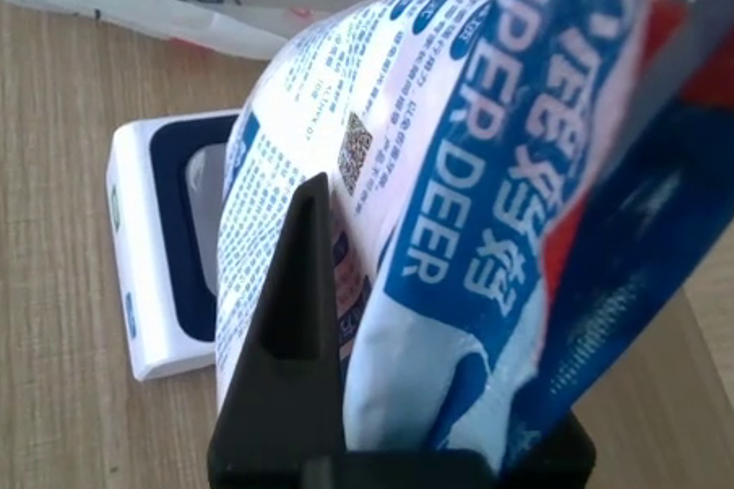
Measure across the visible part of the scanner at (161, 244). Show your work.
Real size ≈ 10.0 cm
Edges: (149, 378), (174, 118)
Size in the image = √((174 - 149)² + (378 - 118)²) = 261 px
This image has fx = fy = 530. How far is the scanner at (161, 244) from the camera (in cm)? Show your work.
Distance = focal length · real size / size in the image = 530 · 10.0 / 261 = 20.3 cm
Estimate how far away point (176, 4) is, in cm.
25.2
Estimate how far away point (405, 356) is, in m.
0.066
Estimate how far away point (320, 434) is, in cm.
6.8
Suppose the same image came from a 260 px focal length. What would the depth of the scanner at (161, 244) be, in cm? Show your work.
Distance = focal length · real size / size in the image = 260 · 10.0 / 261 = 10.0 cm
